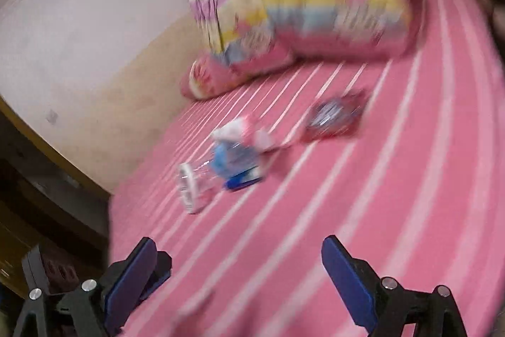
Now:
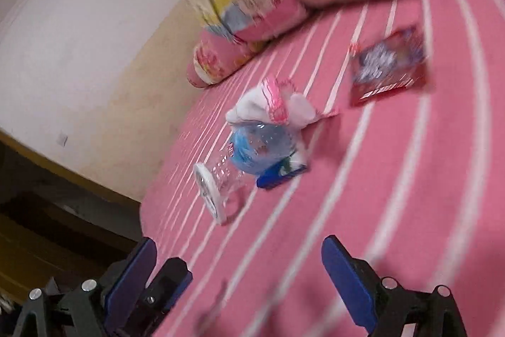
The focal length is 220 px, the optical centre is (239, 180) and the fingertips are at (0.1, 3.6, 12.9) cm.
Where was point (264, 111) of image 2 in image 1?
[239, 136]
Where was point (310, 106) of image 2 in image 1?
[269, 140]
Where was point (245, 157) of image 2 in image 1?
[221, 164]
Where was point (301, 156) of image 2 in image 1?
[259, 170]
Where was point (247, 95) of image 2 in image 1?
[230, 123]
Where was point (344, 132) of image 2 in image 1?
[292, 159]
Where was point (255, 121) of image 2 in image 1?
[232, 141]
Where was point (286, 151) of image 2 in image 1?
[249, 165]
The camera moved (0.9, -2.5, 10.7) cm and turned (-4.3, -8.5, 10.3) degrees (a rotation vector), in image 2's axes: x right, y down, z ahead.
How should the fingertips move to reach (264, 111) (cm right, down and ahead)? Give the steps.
Match in image 1: (239, 136)
Lens distortion: small
Corrected for the turn = (239, 136) rotated by (4.3, 8.5, -10.3) degrees = (262, 116)
Shift in y = 116 - 111 = 5 px, too small to triangulate
Depth by eye ≈ 18.5 cm
Right of the camera ≈ 2.2 cm
Down from the camera ≈ -6.0 cm
From the fingertips = (right, down, depth) - fingertips = (2.2, -6.0, 18.5) - (0.1, 3.6, 12.9) = (2.1, -9.6, 5.6) cm
Between the fingers? no
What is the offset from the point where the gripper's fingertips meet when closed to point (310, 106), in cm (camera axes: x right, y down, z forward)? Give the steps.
Match in image 1: (269, 140)
Lens distortion: too large to triangulate
Depth by eye ≈ 20.6 cm
Right of the camera ≈ 7.3 cm
Down from the camera ≈ -7.5 cm
From the fingertips = (right, down, depth) - fingertips = (7.3, -7.5, 20.6) - (0.1, 3.6, 12.9) = (7.2, -11.1, 7.7) cm
Between the fingers? no
